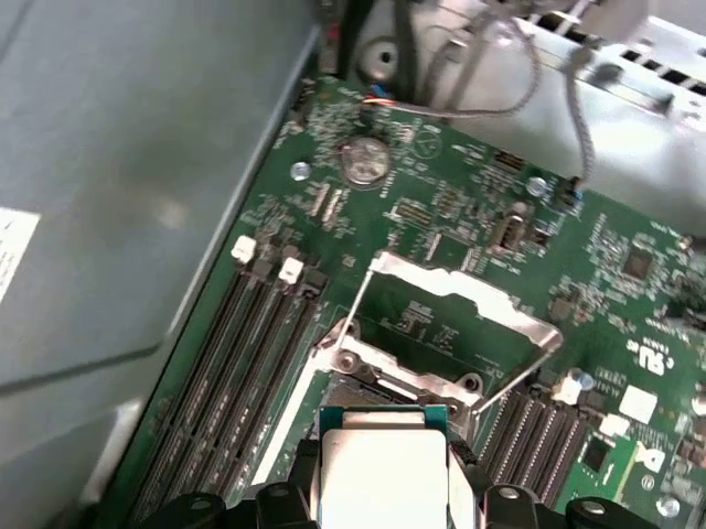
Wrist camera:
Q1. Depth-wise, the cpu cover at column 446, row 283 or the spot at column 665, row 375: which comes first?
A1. the cpu cover at column 446, row 283

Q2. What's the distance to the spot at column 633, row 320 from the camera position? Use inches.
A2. approx. 7.1 inches

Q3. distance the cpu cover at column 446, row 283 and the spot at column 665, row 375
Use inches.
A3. approx. 4.8 inches

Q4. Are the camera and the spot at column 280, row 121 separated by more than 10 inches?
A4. no

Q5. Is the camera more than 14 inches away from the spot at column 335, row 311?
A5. no

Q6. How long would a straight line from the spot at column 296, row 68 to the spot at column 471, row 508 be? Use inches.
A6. approx. 6.7 inches

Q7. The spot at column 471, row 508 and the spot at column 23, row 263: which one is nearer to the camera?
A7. the spot at column 23, row 263

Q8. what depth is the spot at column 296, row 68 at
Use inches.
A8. approx. 7.2 inches

